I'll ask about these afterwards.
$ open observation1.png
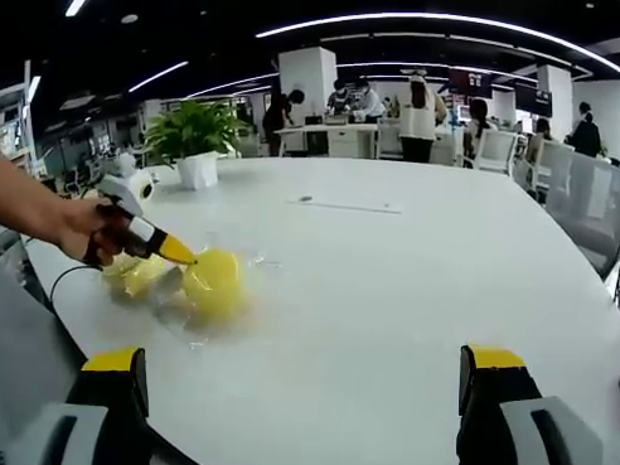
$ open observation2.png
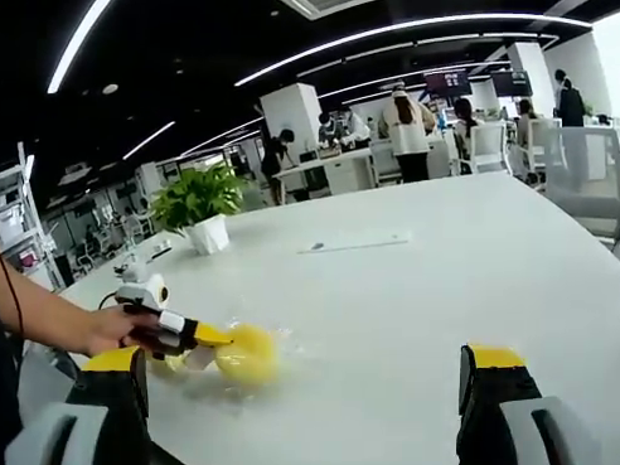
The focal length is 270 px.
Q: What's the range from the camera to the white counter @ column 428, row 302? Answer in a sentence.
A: It's roughly 38.0 cm from the lens.
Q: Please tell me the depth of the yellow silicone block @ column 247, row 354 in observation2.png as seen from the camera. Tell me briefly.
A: Looks like 31.2 cm.
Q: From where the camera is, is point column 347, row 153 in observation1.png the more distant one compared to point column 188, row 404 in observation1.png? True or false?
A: true
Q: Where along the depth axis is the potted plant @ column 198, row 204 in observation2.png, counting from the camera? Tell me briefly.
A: 85.1 cm, roughly.
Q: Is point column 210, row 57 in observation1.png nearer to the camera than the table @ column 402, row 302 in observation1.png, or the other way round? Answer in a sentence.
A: The table @ column 402, row 302 in observation1.png is closer.
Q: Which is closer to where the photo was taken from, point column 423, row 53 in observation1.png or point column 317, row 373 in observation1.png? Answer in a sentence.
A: Pretty sure it's point column 317, row 373 in observation1.png.
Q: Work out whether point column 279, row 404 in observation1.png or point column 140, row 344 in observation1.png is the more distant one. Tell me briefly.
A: Point column 140, row 344 in observation1.png.
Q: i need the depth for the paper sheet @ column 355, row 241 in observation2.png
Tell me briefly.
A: Close to 70.3 cm.
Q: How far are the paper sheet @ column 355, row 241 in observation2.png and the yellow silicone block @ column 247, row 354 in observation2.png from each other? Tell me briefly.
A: Approximately 45.9 cm.
